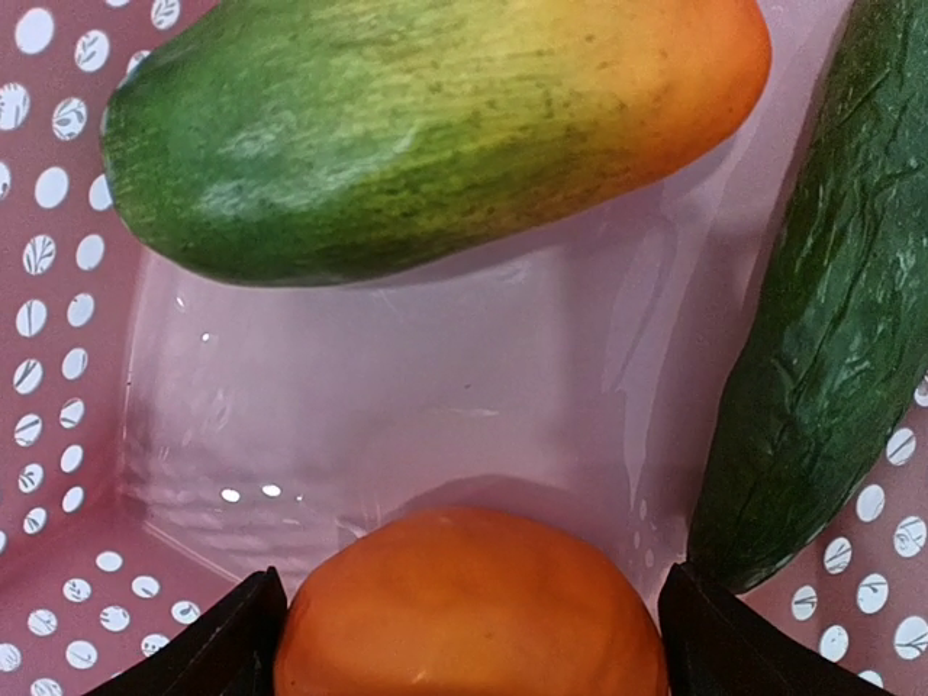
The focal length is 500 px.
Estimate the camera's range to the dark cucumber. Measure in mm.
Answer: 70 mm
Say whether the dark cucumber is left of the gripper.
Answer: No
Is the green-orange mango or the orange nearer my end effector?
Answer: The orange
up or down in the picture so the gripper points at the dark cucumber
Answer: Up
